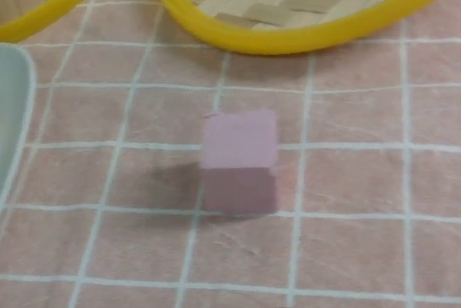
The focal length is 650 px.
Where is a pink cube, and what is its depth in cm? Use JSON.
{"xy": [239, 135], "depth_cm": 29.3}
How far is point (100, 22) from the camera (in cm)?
41.3
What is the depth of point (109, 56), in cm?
39.0
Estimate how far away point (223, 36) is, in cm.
36.5
